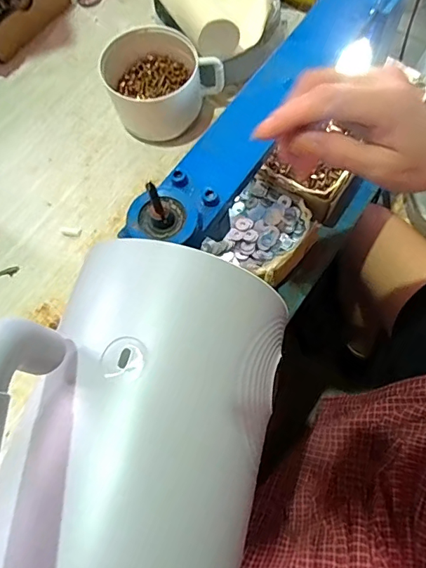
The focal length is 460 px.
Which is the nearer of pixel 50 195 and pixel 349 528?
pixel 349 528

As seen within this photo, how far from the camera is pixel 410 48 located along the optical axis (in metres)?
1.540

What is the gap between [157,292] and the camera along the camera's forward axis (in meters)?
0.273

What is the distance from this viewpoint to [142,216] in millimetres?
324

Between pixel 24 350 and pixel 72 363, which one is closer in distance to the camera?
pixel 24 350

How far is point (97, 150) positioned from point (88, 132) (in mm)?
30

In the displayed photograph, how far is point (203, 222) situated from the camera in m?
0.335

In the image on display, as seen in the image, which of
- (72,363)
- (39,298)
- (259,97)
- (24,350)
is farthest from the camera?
(39,298)

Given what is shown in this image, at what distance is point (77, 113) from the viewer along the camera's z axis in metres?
0.603

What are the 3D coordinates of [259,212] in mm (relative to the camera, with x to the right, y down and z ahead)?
(51, -77, 486)

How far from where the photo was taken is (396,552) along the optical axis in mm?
439

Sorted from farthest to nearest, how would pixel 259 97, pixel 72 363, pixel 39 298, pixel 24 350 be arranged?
pixel 39 298 → pixel 259 97 → pixel 72 363 → pixel 24 350

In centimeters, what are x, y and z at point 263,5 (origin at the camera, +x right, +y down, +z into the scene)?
(6.1, -32.8, 53.4)

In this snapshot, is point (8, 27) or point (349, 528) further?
point (8, 27)

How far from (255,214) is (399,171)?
0.219 metres

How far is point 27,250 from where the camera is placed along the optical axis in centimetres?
54.2

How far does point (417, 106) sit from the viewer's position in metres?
0.267

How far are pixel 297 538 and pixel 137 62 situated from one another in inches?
22.74

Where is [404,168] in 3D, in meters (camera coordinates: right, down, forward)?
(0.122, -0.073, 0.278)

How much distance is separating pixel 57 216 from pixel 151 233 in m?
0.277

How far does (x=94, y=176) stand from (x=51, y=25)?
0.253m

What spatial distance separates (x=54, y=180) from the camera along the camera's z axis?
0.574 metres

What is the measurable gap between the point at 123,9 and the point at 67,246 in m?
0.364
